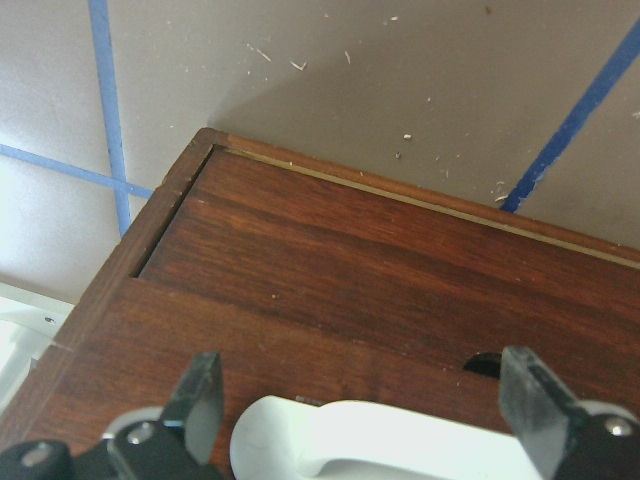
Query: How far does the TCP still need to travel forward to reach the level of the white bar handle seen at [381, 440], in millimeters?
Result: about 12 millimeters
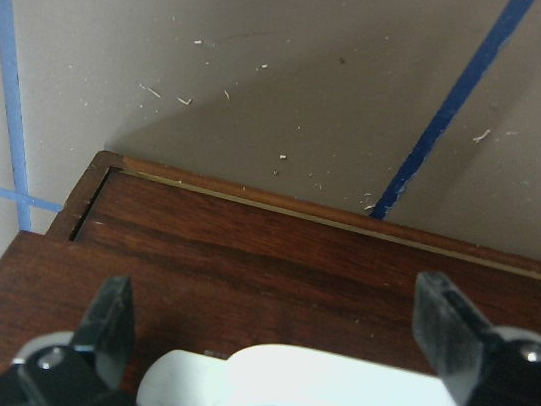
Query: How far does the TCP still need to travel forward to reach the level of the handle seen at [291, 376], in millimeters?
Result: about 22 millimeters
